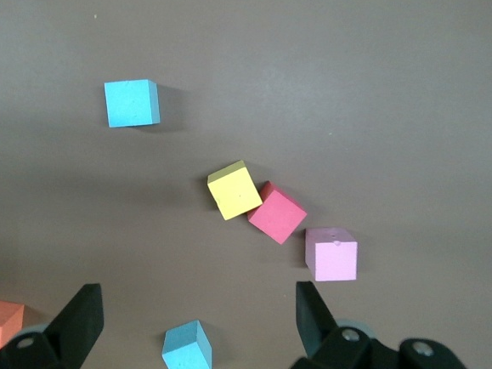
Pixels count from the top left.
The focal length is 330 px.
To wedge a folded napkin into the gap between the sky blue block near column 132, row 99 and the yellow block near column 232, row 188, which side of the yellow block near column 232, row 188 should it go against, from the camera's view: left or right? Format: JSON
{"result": "left"}

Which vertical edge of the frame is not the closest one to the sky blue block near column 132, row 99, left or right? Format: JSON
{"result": "right"}

